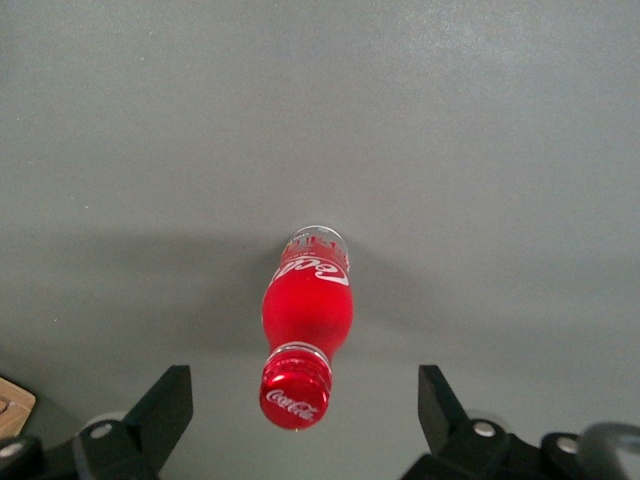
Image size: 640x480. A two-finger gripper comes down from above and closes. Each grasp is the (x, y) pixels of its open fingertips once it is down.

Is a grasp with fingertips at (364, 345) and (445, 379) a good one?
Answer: No

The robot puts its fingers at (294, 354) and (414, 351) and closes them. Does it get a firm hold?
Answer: No

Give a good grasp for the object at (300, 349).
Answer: [[243, 346], [356, 360]]

